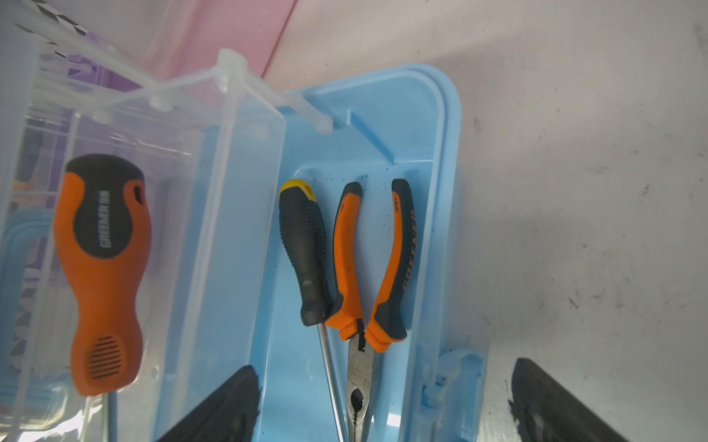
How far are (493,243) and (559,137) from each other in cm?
6.3

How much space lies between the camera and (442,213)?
100 mm

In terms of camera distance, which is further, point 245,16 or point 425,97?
point 245,16

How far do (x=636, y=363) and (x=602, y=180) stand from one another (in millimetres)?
80

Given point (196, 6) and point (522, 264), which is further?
point (196, 6)

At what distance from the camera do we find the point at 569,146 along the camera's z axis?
0.138m

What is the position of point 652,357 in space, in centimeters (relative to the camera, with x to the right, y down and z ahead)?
(13.0, 5.6, 11.1)

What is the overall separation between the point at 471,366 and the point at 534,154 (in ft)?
0.373

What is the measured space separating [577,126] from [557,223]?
0.049 meters

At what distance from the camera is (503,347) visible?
0.446ft

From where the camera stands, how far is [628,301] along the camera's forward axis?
11.8 centimetres

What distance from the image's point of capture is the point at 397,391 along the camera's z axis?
15.4cm

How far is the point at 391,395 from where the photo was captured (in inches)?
6.09

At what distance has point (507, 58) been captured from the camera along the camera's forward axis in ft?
0.519

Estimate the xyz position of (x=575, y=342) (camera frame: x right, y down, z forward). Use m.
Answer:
(0.107, 0.055, 0.124)

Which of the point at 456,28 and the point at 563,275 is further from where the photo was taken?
the point at 456,28

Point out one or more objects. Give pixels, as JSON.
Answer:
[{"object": "orange screwdriver", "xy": [102, 270]}]

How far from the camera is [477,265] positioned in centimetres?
14.8
